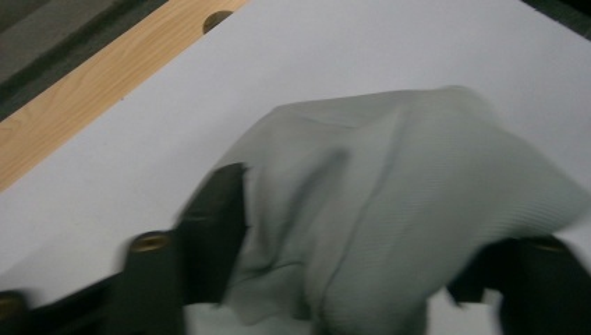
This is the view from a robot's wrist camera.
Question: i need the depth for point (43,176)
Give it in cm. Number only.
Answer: 30.1

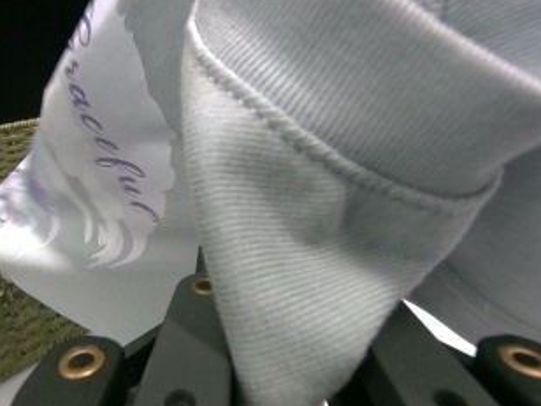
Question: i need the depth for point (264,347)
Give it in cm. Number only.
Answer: 6.1

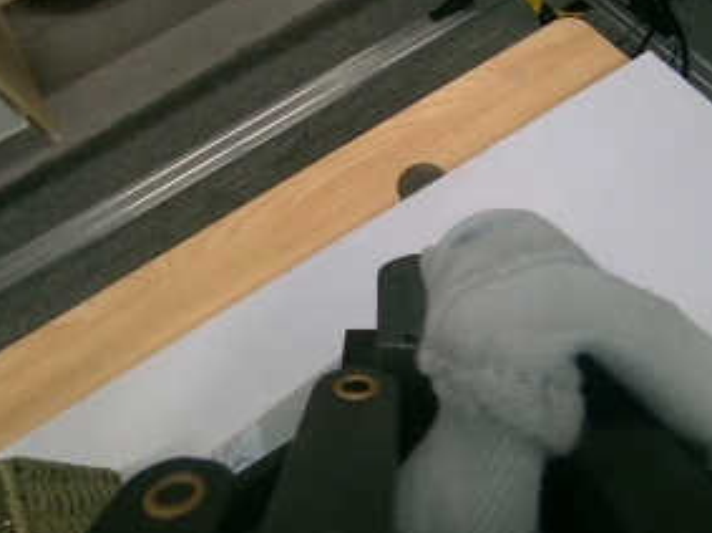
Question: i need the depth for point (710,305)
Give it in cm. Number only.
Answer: 40.0

